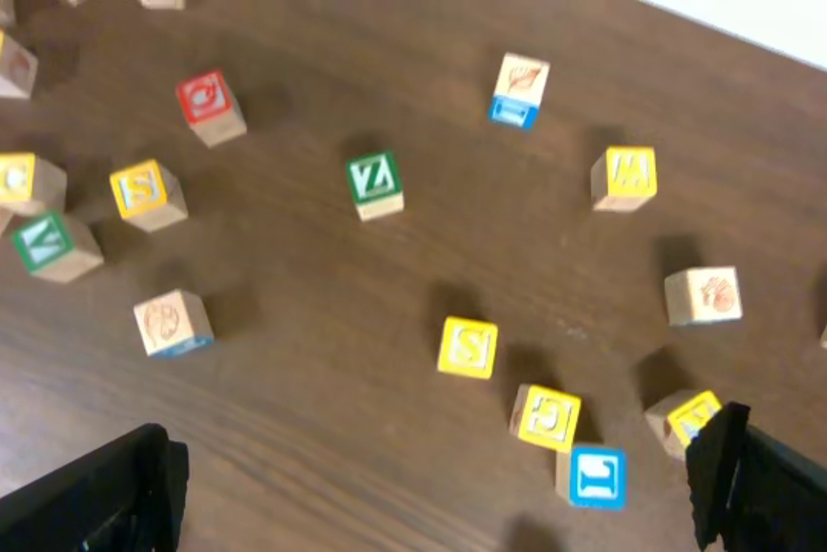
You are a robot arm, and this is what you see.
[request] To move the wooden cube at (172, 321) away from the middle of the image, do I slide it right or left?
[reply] left
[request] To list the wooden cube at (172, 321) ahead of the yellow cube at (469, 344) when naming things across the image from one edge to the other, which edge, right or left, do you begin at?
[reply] left
